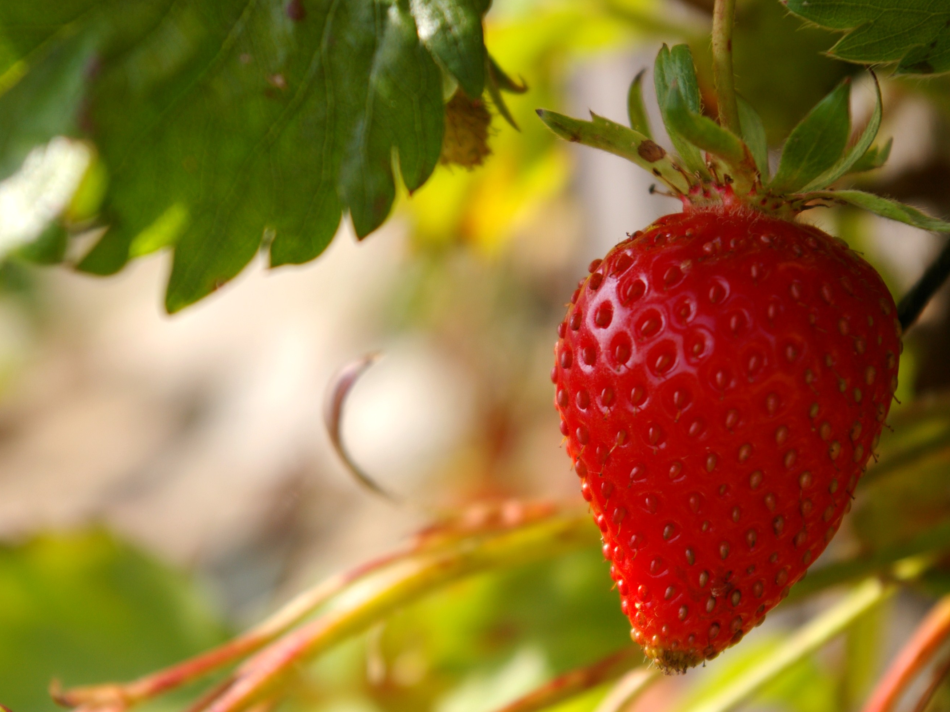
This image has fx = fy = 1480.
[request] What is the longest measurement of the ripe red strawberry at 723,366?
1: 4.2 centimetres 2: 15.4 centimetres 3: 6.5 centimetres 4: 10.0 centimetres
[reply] 1
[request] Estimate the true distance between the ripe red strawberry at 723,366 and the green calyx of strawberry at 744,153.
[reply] 1.6 centimetres
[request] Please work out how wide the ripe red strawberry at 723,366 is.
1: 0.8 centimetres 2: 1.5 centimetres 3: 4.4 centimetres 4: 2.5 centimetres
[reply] 4
